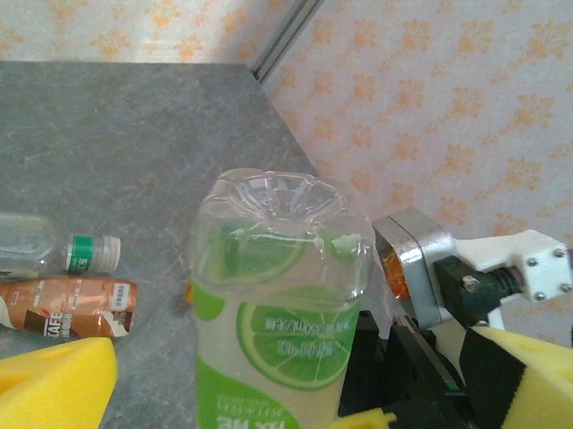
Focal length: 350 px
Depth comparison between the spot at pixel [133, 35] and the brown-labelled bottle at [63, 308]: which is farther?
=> The spot at pixel [133, 35]
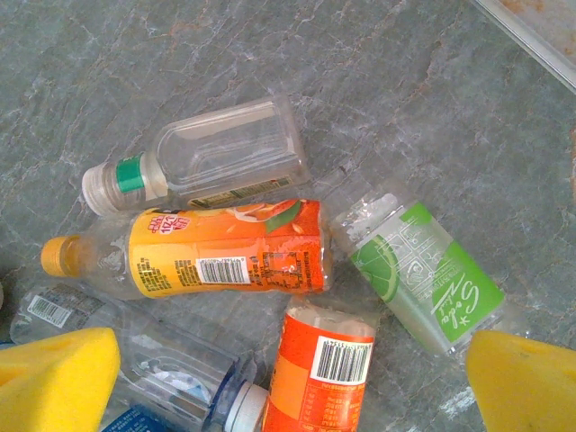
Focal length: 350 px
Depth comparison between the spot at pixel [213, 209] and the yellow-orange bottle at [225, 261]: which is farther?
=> The spot at pixel [213, 209]
